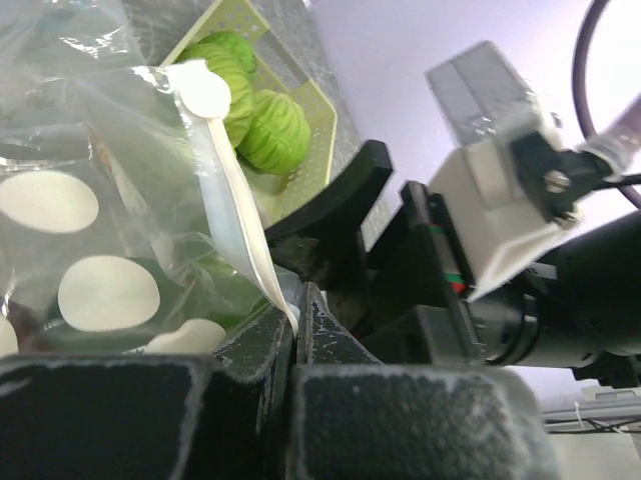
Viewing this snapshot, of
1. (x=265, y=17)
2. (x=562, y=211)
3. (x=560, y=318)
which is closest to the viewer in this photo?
(x=562, y=211)

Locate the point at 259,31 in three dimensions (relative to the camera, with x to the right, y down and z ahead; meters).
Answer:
(-0.075, -0.265, 0.487)

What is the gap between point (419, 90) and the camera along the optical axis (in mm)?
813

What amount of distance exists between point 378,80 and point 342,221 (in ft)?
2.482

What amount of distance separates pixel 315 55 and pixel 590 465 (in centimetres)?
96.5

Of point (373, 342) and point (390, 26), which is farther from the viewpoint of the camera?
point (390, 26)

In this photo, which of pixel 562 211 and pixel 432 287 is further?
pixel 432 287

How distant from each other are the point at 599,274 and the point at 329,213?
11.7cm

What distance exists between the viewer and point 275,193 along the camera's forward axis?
0.507 meters

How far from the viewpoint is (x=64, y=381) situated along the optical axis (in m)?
0.034

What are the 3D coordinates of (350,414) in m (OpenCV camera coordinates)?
(0.003, 0.015, 0.035)

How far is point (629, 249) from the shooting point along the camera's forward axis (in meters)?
0.150

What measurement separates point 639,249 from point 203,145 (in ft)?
0.546

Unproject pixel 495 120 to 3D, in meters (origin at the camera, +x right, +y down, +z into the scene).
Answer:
(0.050, -0.035, 0.111)

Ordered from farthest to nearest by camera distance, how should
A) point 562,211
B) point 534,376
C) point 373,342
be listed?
point 534,376
point 373,342
point 562,211

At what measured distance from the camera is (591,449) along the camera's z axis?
717 mm

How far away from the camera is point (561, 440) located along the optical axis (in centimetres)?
73.2

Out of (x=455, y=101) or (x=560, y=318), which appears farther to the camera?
(x=560, y=318)

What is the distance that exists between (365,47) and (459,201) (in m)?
0.820

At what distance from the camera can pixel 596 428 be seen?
0.695 meters

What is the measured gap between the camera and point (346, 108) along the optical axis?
84.3cm

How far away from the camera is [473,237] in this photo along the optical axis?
0.145m

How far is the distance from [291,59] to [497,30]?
45.3cm
